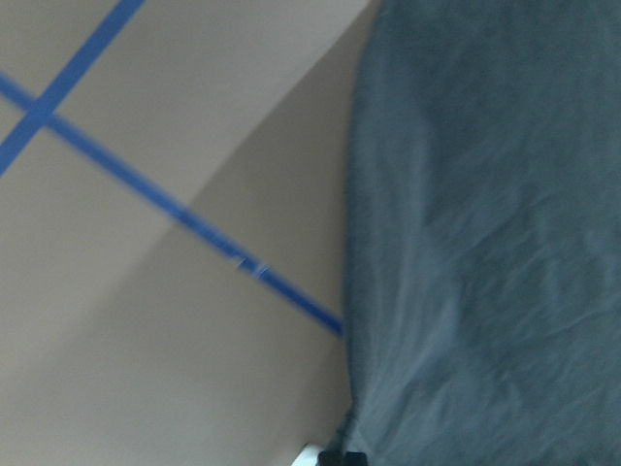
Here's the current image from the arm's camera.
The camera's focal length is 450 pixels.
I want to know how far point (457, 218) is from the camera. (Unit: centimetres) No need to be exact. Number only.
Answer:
29
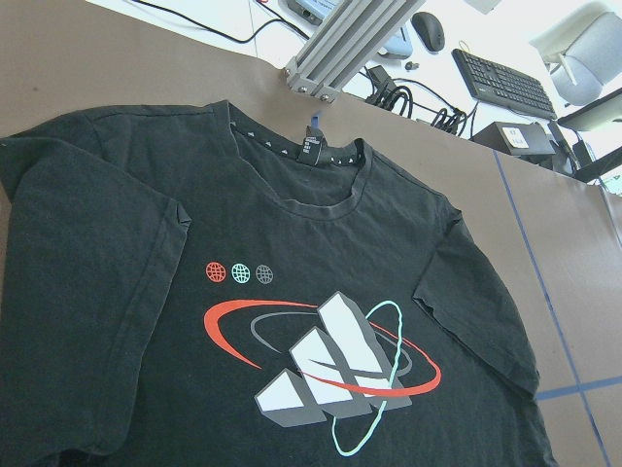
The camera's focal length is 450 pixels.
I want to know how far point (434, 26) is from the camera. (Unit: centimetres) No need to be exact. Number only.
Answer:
107
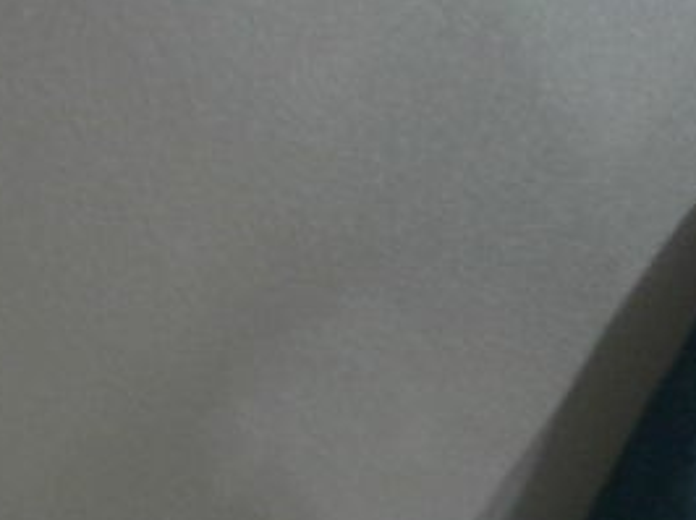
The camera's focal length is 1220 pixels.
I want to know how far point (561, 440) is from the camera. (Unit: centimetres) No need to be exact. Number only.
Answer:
17
